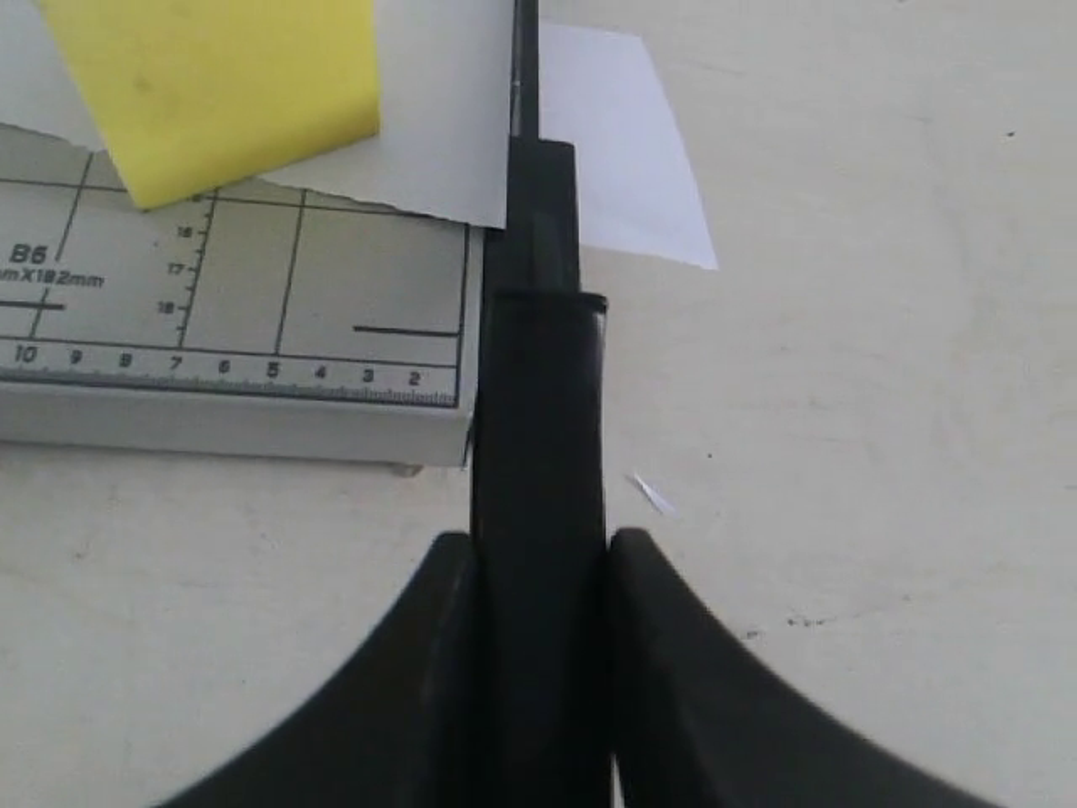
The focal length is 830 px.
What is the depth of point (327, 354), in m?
0.183
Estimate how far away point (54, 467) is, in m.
0.202
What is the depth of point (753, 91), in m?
0.288
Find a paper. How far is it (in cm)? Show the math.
Pixel: (204, 96)
Edges: (88, 104), (377, 104)
Apparent span = 377 - 88 = 289 px
Physical span ≈ 6.3 cm
Distance = focal length · physical span / apparent span = 830 · 6.3 / 289 = 18.1 cm
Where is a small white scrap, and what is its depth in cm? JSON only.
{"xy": [663, 505], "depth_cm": 21.7}
